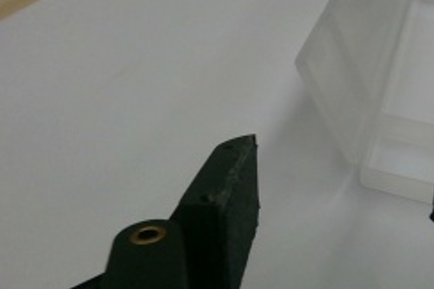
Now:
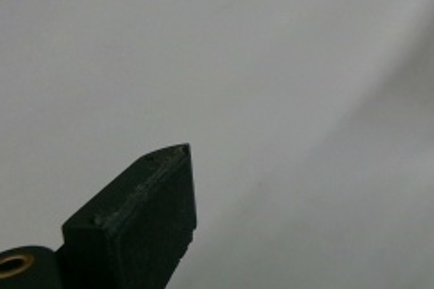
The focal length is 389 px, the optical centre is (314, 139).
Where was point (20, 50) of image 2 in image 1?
out of view
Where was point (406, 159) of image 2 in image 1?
[301, 210]
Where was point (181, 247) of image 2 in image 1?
on the gripper
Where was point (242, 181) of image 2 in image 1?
hidden
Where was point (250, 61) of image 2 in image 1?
[147, 131]
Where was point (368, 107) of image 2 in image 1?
[264, 163]
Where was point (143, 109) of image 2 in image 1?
[38, 201]
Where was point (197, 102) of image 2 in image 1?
[94, 184]
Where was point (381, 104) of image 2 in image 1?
[275, 157]
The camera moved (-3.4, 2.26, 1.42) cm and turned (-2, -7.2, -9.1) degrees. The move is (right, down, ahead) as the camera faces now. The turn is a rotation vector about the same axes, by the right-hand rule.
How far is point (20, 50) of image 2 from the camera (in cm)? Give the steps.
Same point in image 1: out of view, so can't triangulate
Depth ≈ 27.4 cm
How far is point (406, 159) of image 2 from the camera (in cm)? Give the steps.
Same point in image 1: (301, 210)
Lens distortion: small
With the camera's turn undone = (301, 210) rotated by (2, 7.2, 9.1) degrees = (340, 197)
Disparity in x = 340 - 406 = -66 px
Pixels from centre = 340 - 314 = 26 px
Depth = (focal length · move right - pixels from centre · move ahead) / disparity = (389 · (-3.4) - 26 · 1.42) / (-66) = (-1322.6 - 36.92) / (-66) = -1359.52 / (-66) = 20.6 cm
